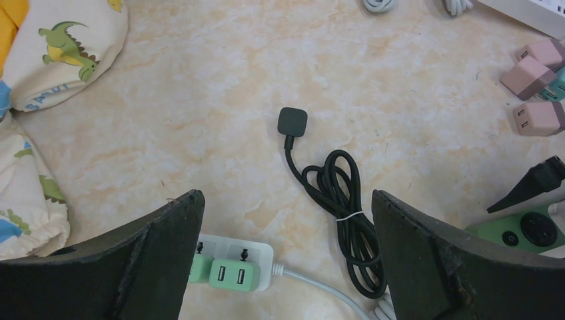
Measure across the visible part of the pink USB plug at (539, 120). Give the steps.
Real size ≈ 4.4 cm
Edge pixels: (538, 102), (540, 135)
Size in the image = sqrt((540 - 538)^2 + (135 - 102)^2) = 33 px
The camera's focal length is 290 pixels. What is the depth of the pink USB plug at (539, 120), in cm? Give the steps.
Depth = focal length * real size / size in the image = 290 * 4.4 / 33 = 38.7 cm
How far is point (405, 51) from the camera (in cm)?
44.0
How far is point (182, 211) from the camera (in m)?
0.12
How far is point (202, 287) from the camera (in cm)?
32.3
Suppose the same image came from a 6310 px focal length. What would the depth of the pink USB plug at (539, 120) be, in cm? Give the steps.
Depth = focal length * real size / size in the image = 6310 * 4.4 / 33 = 841.3 cm
